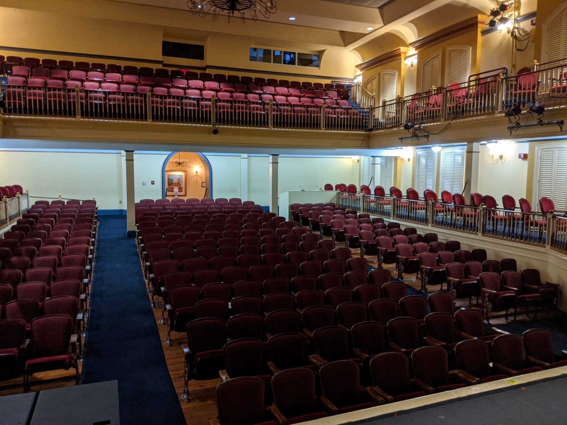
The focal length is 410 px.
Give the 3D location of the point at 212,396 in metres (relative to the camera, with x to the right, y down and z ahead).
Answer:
(-0.90, 2.35, 5.25)

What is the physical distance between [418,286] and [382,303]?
14.3 feet

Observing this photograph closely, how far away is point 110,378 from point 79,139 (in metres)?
9.43

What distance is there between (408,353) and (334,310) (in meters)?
1.81

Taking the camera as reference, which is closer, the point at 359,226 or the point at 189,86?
the point at 359,226

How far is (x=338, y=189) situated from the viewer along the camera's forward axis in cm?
1864

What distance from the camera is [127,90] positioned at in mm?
14414

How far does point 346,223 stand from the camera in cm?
1331

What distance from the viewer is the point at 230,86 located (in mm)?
18172

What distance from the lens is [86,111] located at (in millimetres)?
12773

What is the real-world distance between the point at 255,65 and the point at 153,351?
1747cm

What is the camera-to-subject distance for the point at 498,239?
10.3 meters

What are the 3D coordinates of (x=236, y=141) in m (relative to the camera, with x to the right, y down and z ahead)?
(-1.70, -2.55, 14.70)

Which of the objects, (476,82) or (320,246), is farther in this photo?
(476,82)

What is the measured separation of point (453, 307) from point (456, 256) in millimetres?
3642

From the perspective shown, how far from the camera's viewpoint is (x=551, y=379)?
144 inches

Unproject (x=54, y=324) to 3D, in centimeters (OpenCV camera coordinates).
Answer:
(-294, 145, 529)

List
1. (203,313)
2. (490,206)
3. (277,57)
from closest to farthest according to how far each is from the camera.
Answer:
(203,313) < (490,206) < (277,57)

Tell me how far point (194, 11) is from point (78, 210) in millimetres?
9144

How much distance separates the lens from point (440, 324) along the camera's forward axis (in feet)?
18.6

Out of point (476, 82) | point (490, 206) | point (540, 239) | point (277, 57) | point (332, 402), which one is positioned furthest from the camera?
point (277, 57)

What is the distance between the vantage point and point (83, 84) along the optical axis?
47.2 feet

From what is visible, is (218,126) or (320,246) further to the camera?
(218,126)
